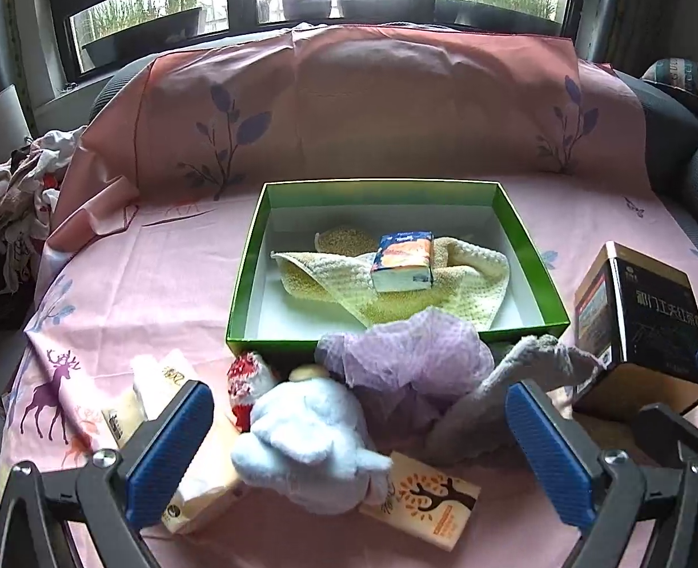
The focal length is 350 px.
camera-to-box at [249, 275] distance - 30.9 centimetres
the spot at pixel [147, 216] camera depth - 44.7 centimetres
more distant of the spot at pixel [430, 118] / the spot at pixel [330, 380] - the spot at pixel [430, 118]
the spot at pixel [297, 395] depth (from camera) - 20.9 centimetres
the spot at pixel [236, 21] distance from viewpoint - 83.5 centimetres
